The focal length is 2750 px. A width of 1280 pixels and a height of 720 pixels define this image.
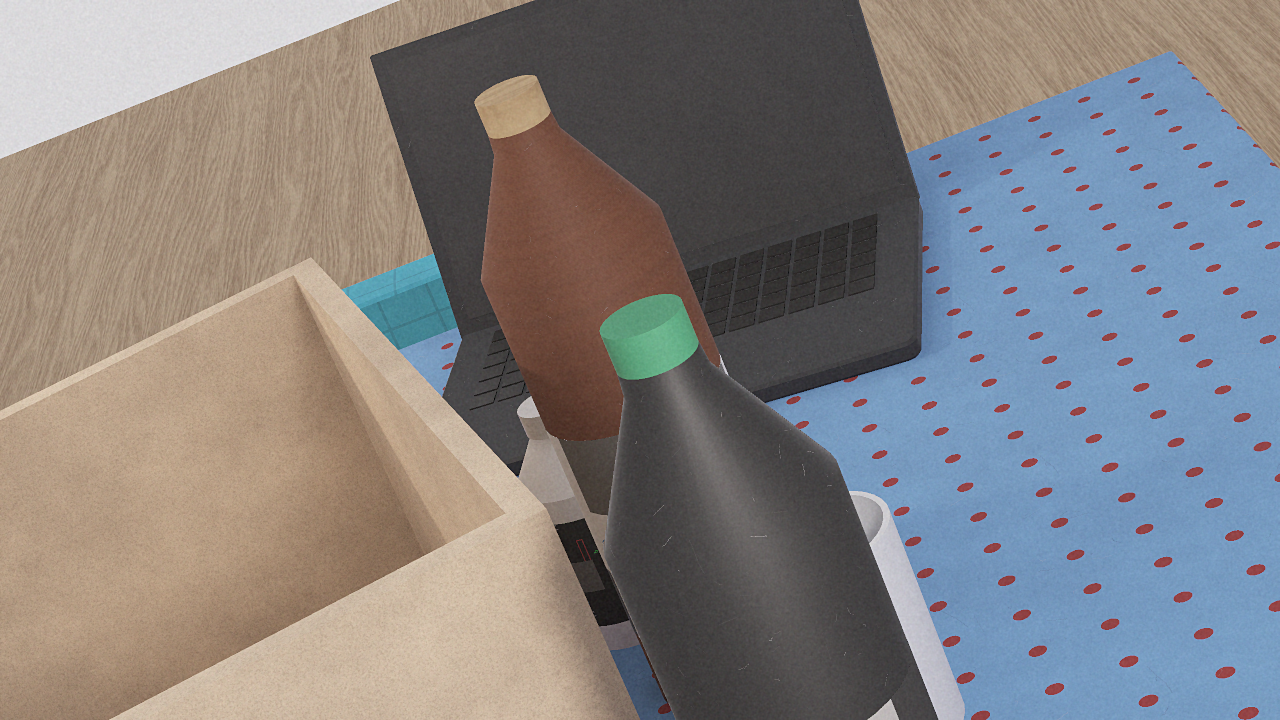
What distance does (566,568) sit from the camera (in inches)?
41.51

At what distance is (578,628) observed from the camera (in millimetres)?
1063

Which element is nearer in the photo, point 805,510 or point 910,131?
point 805,510

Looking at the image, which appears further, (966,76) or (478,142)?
(966,76)

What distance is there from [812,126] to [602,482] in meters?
0.55

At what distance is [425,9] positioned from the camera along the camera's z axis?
5.47m

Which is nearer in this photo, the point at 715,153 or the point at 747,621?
the point at 747,621

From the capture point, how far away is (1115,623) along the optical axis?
1.25 m

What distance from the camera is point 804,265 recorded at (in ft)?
5.60

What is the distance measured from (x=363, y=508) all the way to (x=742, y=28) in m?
0.47

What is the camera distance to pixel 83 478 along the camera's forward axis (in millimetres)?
1384

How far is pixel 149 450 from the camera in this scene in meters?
1.39

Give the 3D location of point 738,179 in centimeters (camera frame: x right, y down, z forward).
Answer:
(6.3, -11.6, 176.3)

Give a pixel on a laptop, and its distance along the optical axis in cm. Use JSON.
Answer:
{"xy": [722, 161], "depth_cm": 176.3}

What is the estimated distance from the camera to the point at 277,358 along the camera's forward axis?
1401mm

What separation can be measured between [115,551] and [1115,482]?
50.4cm

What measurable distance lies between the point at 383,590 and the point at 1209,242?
0.69 metres

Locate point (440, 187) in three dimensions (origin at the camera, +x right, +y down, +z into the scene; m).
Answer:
(-0.131, -0.113, 1.805)
